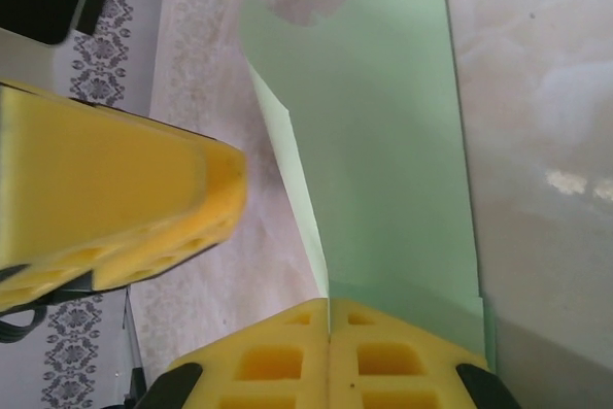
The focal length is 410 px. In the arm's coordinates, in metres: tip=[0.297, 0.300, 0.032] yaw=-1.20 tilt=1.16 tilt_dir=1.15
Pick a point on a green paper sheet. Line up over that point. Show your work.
Green paper sheet: at (355, 87)
Going straight down, the gripper lands at: (382, 315)
Error right in the image ≈ -0.009 m
Error up in the image ≈ 0.066 m
Image right, in the arm's axes = (cos(yaw), sin(yaw)) = (cos(-1.20), sin(-1.20)) = (0.362, -0.932)
Image up, in the arm's axes = (-sin(yaw), cos(yaw)) = (0.932, 0.362)
Move = error right * image right + error up * image up = -0.009 * (0.362, -0.932) + 0.066 * (0.932, 0.362) = (0.058, 0.032) m
New position = tip + move = (0.297, 0.300) + (0.058, 0.032) = (0.355, 0.332) m
Length of the move = sqrt(0.058^2 + 0.032^2) = 0.066 m
Lined up before the move (within 0.02 m)? 0.066 >= 0.02, so no
